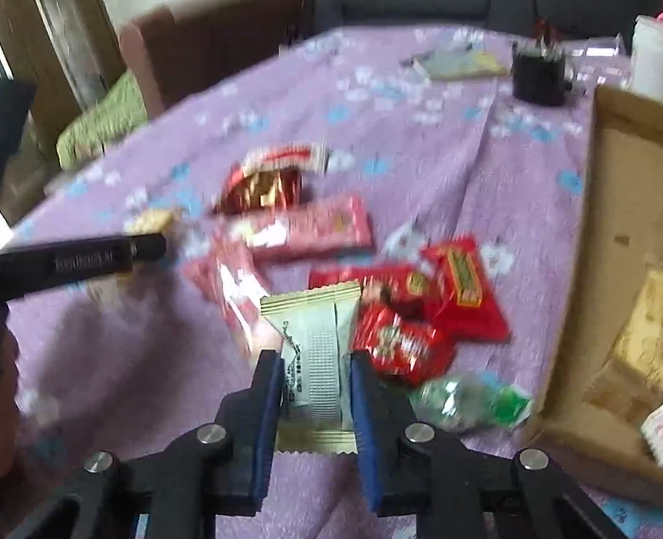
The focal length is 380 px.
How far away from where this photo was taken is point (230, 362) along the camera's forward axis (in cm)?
17.6

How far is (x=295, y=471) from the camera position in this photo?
13.4 centimetres

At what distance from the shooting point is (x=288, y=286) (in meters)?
0.20

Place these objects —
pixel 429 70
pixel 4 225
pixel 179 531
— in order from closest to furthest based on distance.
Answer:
pixel 179 531
pixel 429 70
pixel 4 225

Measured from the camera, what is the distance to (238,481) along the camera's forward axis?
68mm

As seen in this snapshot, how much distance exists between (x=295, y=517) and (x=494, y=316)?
11.7 centimetres

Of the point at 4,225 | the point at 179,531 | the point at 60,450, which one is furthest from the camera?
the point at 4,225

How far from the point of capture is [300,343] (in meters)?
0.12

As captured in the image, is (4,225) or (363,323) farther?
(4,225)

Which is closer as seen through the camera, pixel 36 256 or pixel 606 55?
pixel 36 256

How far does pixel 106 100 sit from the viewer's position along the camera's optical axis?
2247mm

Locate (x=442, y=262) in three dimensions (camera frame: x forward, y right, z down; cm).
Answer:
(18.1, 5.5, -0.3)

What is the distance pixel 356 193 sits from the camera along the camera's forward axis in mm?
253

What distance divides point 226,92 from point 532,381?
1.638 feet

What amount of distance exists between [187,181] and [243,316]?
195 millimetres

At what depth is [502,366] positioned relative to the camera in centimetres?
14.9

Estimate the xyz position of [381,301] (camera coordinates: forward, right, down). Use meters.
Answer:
(0.168, 0.022, 0.015)

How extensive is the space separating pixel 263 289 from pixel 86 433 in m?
0.13

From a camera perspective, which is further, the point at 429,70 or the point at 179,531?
the point at 429,70

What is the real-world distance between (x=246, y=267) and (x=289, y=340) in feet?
0.25

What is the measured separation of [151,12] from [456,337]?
1.49 metres

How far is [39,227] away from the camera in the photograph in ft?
1.05

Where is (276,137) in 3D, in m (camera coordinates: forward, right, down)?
(0.335, -0.051, -0.123)
